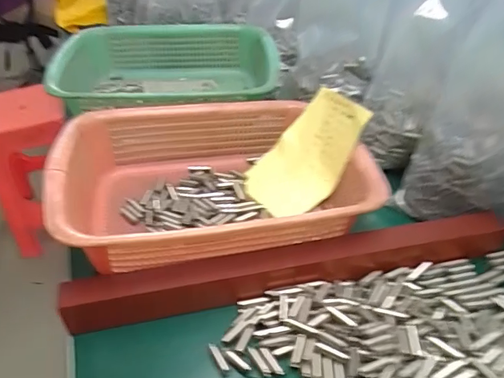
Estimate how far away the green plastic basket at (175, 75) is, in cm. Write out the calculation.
Opposite edges: (44, 74), (279, 55)
Real size ~ 33.0 cm
Size in pixels = sqrt((279 - 44)**2 + (74 - 55)**2) = 236 px
Focal length ~ 410 px
Distance from the camera = focal length * real size / size in pixels = 410 * 33.0 / 236 = 57.3 cm
